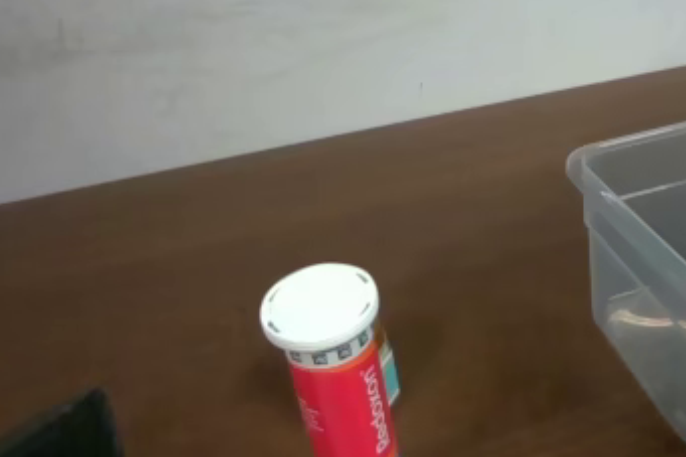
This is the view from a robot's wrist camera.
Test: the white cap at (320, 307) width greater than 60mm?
nope
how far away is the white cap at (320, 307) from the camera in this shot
Around 18.3cm.
